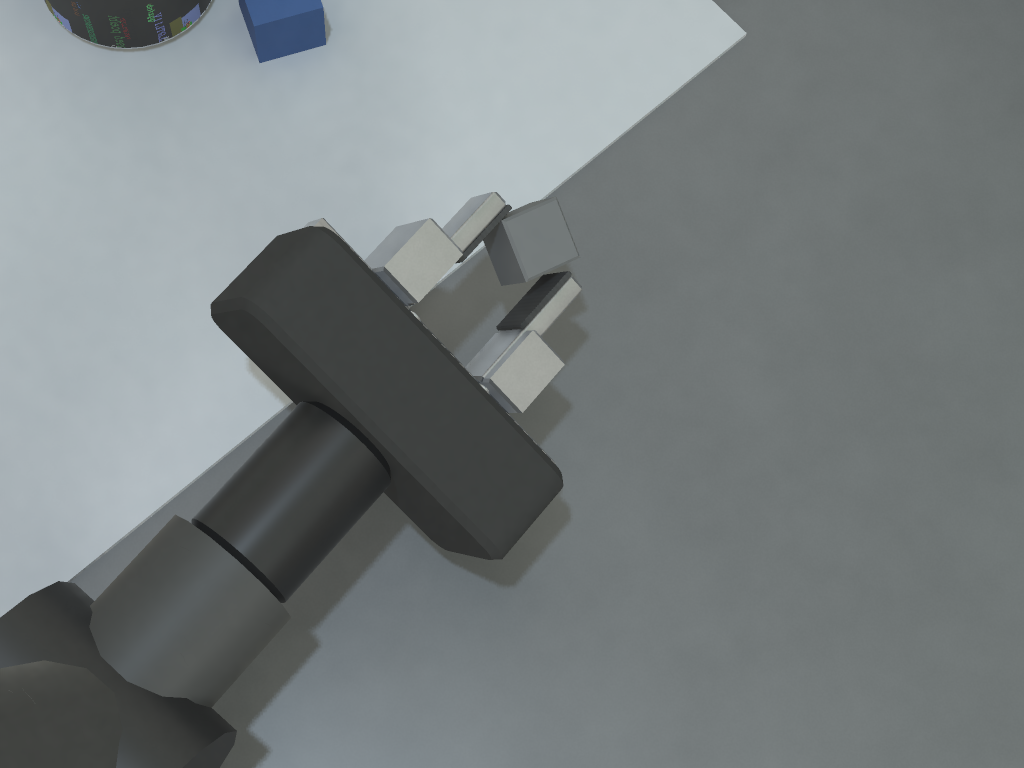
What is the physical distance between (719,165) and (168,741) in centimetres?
33.5

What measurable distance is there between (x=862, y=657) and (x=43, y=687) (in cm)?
30.8

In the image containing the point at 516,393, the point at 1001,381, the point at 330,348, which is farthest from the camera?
the point at 1001,381

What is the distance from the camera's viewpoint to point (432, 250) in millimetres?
558

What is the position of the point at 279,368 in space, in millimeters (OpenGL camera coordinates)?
(-77, 5, -555)

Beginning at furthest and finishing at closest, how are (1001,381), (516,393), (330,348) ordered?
(1001,381) → (516,393) → (330,348)

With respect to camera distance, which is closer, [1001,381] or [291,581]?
[291,581]

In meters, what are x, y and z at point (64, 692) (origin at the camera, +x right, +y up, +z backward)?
(-0.127, -0.087, -0.477)

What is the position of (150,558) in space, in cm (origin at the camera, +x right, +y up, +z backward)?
(-11.3, -5.5, -52.6)

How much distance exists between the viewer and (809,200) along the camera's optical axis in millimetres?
693

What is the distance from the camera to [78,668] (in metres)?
0.50

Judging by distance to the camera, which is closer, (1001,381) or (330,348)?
(330,348)

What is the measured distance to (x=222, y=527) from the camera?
0.53m

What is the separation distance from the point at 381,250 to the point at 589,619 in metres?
0.16

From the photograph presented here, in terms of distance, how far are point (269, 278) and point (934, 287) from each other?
293mm

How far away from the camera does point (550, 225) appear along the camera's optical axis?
0.58m

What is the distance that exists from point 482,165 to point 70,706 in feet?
0.99

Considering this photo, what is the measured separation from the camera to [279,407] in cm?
64.6

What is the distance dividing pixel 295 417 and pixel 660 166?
0.22 meters

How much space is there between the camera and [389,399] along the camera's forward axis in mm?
539

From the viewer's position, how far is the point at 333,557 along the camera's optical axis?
0.63 metres

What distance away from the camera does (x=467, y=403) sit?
550mm
